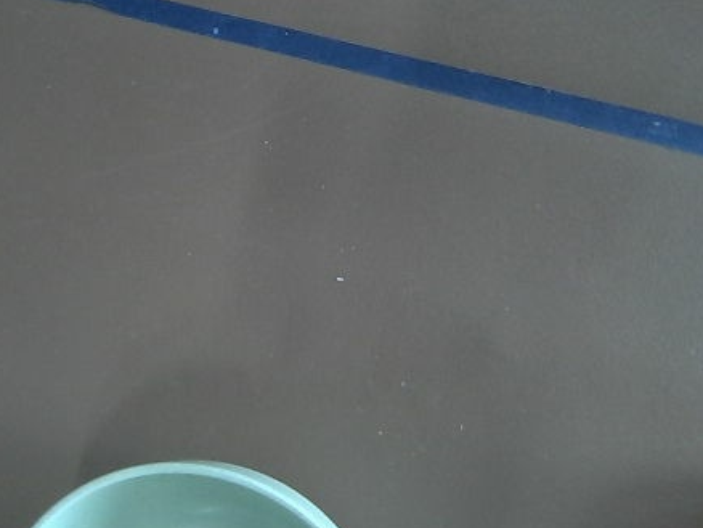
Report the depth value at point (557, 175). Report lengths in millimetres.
270mm
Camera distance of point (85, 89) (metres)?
0.292m
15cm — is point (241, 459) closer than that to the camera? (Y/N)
N
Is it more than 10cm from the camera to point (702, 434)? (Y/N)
Y
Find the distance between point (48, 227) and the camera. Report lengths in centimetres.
29.3cm
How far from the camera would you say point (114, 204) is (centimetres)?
29.0cm
